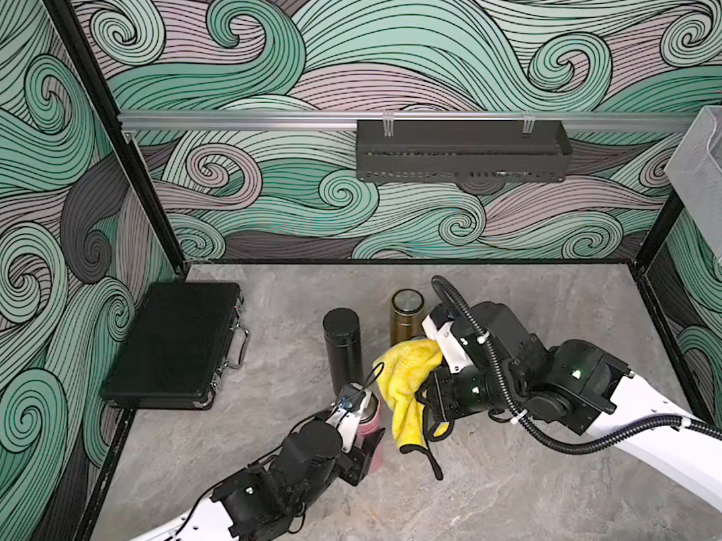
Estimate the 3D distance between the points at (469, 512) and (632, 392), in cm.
48.2
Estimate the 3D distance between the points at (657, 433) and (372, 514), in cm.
54.6
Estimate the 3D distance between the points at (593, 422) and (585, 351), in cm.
7.0
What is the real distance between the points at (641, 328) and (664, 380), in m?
0.13
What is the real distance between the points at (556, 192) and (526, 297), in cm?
25.1
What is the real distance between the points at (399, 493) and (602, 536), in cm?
34.8
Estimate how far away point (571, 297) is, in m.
1.17
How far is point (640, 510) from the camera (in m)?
0.85
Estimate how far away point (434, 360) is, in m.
0.65
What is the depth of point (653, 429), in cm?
43.9
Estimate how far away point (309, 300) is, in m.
1.18
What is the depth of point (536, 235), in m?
1.23
